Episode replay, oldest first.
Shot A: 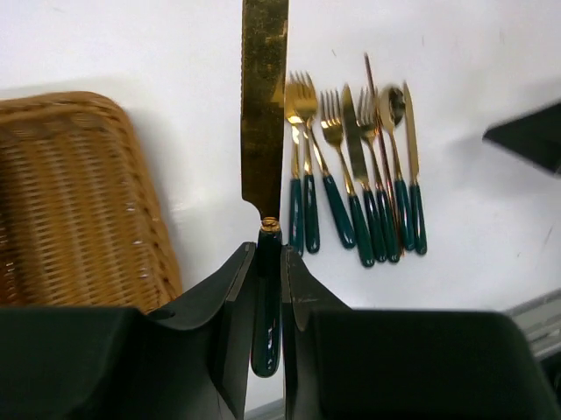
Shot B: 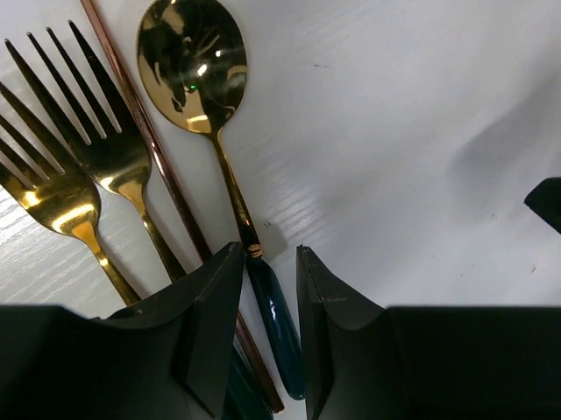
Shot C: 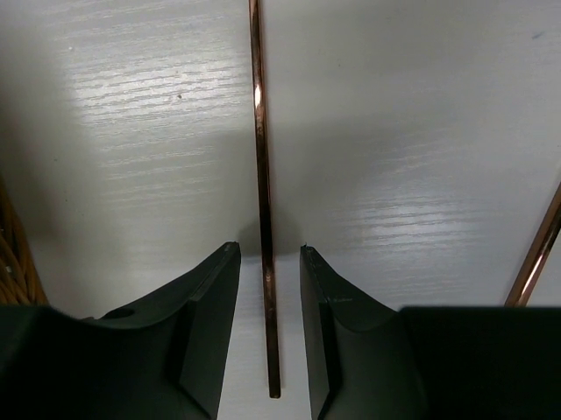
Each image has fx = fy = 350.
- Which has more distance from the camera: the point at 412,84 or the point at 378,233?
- the point at 378,233
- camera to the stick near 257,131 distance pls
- 13.8 cm
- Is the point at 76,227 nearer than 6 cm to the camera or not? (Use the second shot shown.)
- nope
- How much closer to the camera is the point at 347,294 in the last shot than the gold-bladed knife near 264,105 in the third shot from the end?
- 3.4 cm
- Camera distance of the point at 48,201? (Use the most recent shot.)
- 14.7 cm
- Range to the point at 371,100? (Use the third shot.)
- 13.5 cm
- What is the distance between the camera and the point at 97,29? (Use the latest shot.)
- 12.3 cm
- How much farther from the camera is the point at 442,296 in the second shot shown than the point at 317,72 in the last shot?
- 7.3 cm
